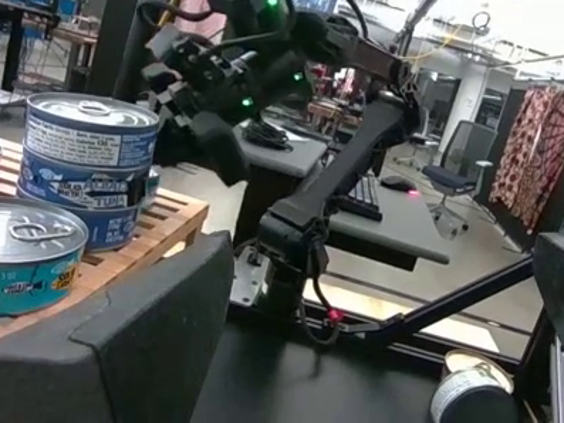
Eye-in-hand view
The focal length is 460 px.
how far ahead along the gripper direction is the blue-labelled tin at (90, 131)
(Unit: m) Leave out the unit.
0.193
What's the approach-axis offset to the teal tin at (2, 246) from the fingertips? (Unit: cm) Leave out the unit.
11.7
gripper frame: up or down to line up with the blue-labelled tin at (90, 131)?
down
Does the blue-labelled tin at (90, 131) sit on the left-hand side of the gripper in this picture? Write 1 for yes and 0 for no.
1
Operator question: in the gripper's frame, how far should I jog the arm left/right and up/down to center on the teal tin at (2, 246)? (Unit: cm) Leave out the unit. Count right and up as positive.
-19.3, -6.5
